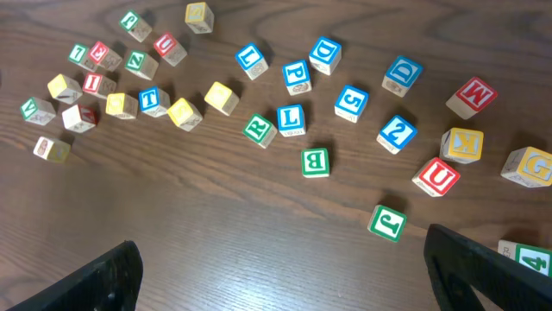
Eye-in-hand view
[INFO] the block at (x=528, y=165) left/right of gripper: right
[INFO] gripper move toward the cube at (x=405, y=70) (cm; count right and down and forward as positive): [14.9, -2.6, 25.7]
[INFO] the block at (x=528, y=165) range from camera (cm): 27.3
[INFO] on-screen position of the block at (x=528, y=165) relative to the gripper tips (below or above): above
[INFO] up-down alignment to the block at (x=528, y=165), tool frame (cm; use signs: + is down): 5.3
